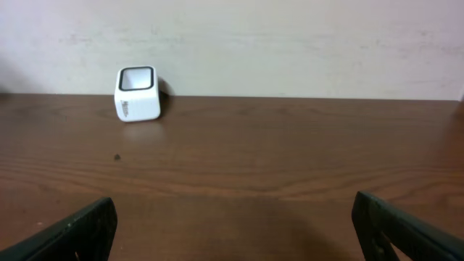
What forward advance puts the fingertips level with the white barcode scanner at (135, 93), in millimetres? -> 383
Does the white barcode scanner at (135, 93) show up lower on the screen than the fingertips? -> no
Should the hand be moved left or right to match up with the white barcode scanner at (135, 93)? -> left
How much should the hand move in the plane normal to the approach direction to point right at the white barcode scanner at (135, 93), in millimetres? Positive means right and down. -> [-190, 57]
